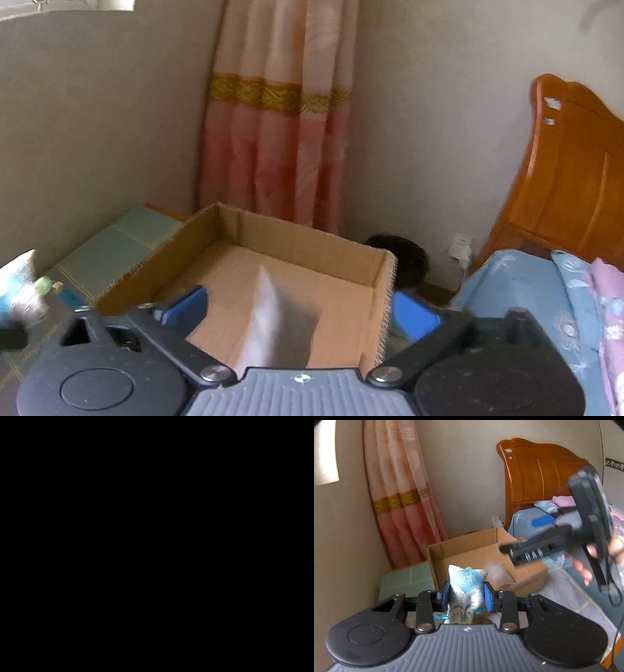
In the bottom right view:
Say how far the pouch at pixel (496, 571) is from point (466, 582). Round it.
Approximately 25 centimeters.
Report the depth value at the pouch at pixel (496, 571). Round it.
Its depth is about 37 centimeters.
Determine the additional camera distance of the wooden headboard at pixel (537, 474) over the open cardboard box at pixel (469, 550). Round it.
My estimate is 53 centimeters.
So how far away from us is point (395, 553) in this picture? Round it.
Depth: 66 centimeters.
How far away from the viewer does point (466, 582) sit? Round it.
Depth: 14 centimeters.
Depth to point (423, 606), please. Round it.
I'd say 8 centimeters.
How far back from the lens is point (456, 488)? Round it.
Approximately 104 centimeters.
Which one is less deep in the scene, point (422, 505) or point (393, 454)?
The nearer one is point (393, 454).
